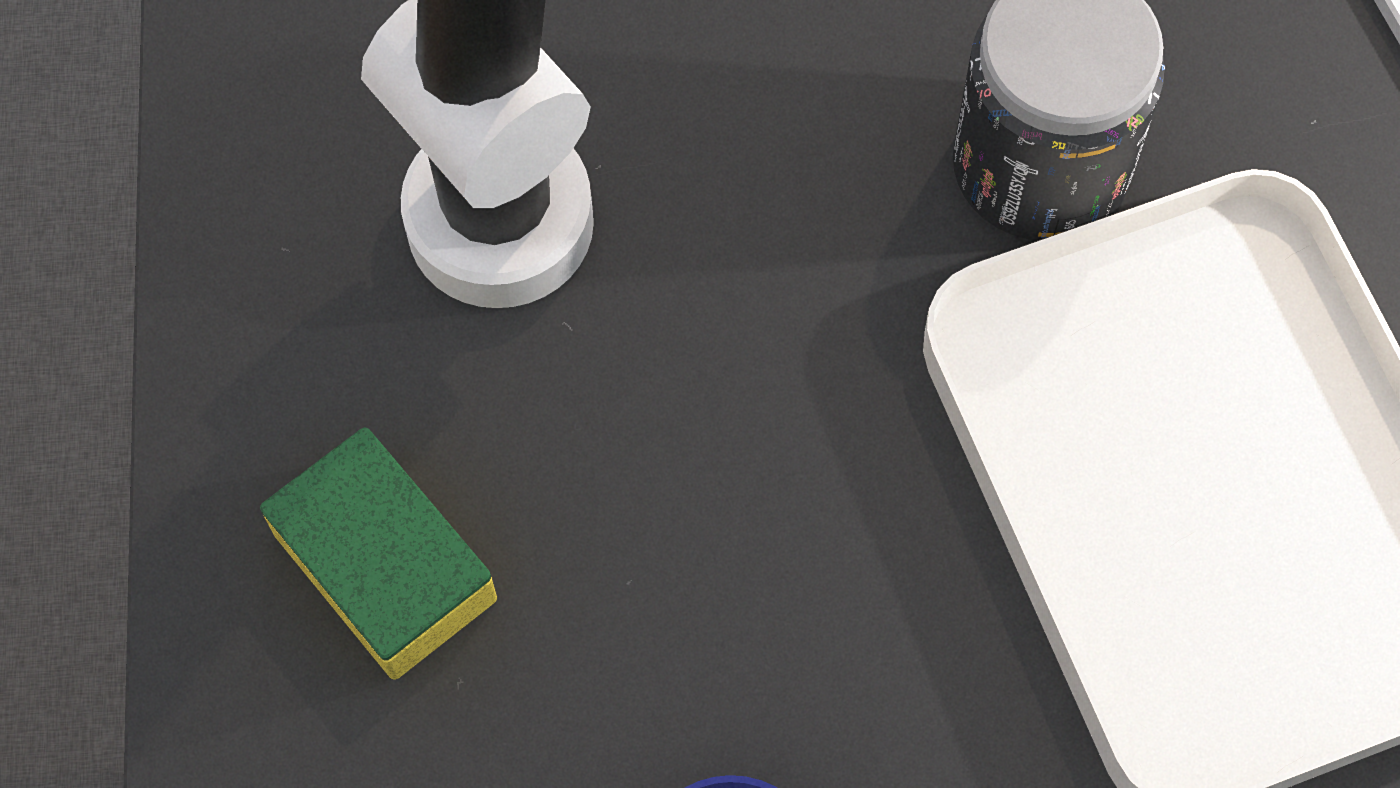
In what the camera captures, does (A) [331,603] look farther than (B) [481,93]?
Yes

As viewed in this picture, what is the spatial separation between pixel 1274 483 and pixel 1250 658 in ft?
0.285

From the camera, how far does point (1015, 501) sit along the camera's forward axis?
1151 millimetres

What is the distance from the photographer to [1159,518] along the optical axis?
3.764ft

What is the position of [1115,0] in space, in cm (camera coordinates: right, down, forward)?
(18.9, -17.9, 111.7)

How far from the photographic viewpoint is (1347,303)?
3.897 feet

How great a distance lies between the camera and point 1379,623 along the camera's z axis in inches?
44.38

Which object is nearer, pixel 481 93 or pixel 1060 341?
pixel 481 93

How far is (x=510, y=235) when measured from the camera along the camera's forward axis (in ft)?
3.816

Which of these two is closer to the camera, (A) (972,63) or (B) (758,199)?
(A) (972,63)

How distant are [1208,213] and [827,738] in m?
0.325

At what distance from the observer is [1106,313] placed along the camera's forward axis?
1.187m

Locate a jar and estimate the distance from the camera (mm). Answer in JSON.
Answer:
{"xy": [1056, 111], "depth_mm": 1095}

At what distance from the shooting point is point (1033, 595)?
1127mm

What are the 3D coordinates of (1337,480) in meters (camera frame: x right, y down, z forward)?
(0.300, 0.041, 1.154)

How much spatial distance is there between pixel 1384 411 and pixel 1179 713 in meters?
0.182

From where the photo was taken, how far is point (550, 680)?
112.4 cm

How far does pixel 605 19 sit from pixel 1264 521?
415mm
